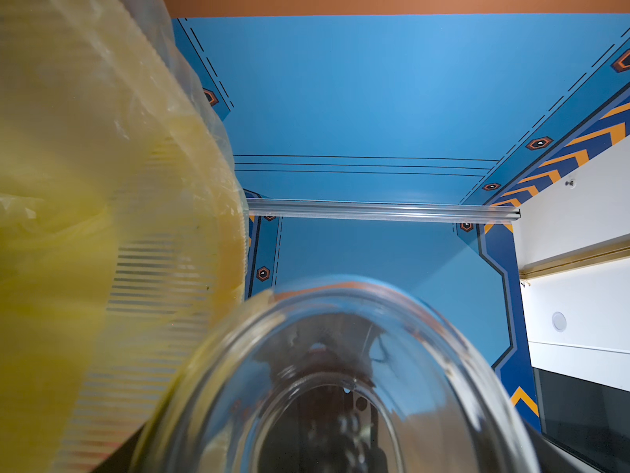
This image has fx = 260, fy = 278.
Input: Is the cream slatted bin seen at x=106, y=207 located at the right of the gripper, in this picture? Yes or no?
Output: no
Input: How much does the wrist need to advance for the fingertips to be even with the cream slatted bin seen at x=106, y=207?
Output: about 11.1 centimeters
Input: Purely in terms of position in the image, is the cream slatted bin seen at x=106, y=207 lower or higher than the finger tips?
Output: higher
